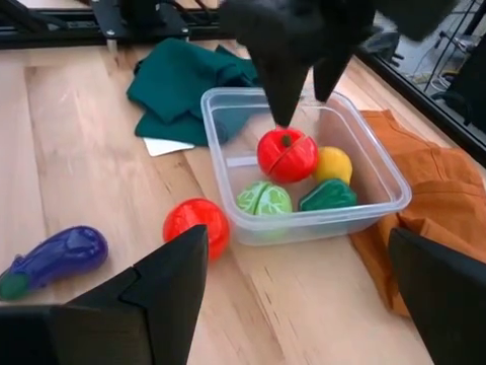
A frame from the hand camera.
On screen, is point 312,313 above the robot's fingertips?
no
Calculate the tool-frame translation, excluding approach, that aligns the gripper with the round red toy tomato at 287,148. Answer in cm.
right by 0.9 centimetres and down by 2.1 centimetres
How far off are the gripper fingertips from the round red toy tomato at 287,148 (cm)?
21.2 centimetres
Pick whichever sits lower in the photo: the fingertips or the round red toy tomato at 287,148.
the fingertips
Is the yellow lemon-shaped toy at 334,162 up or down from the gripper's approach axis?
down
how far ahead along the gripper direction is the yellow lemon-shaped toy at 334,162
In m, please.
0.230 metres
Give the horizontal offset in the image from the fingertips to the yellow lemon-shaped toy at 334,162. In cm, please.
right by 5.9 centimetres
